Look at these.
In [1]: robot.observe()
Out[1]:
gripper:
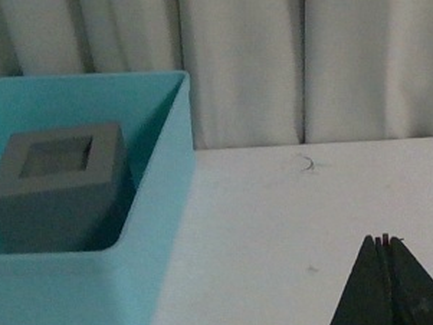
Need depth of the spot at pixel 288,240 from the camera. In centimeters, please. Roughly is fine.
50
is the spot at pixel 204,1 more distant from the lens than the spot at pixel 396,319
Yes
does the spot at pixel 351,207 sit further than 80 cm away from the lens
No
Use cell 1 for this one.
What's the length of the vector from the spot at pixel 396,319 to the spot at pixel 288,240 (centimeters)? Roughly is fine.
43
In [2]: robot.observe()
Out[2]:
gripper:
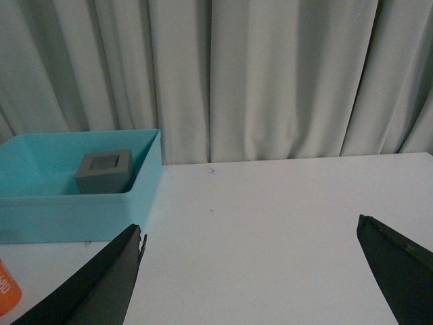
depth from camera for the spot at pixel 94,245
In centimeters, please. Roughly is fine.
46
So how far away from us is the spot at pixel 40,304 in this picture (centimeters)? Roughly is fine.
6
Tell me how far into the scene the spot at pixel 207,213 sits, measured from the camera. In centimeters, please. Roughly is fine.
52
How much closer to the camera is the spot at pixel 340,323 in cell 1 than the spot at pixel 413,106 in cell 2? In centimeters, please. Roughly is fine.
55
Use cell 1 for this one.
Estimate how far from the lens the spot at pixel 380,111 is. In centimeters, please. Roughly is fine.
57
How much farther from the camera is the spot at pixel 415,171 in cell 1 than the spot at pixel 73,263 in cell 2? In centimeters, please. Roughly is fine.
13
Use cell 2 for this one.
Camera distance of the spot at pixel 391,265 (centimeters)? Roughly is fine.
8
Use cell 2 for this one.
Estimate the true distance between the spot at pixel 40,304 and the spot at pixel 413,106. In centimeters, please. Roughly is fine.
77
